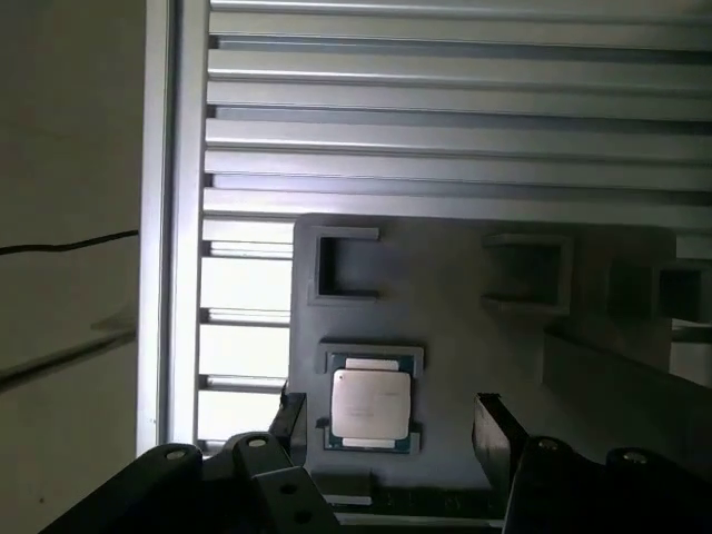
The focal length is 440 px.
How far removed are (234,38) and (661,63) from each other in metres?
0.25

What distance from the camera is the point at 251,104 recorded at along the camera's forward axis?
0.26 meters

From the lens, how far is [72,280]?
1.11 meters

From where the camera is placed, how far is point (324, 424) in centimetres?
24.9

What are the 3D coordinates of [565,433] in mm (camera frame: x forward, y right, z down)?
(252, 121, 93)

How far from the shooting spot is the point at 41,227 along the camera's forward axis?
1108 mm

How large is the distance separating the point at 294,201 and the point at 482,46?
140 millimetres

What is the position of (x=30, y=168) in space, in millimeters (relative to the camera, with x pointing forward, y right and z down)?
(1104, -829, -264)

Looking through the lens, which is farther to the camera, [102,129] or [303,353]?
[102,129]

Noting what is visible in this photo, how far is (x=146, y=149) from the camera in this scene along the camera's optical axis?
25.5cm

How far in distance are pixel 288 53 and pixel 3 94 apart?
48.99 inches

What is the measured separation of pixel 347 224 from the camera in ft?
0.83

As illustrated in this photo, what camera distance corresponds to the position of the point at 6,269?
3.650 feet

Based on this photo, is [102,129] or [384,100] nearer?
[384,100]

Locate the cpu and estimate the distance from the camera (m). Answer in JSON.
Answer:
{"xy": [369, 406], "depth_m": 0.237}

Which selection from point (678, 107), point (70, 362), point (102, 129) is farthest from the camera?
point (102, 129)

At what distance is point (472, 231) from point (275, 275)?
116 mm

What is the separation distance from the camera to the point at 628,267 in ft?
0.76
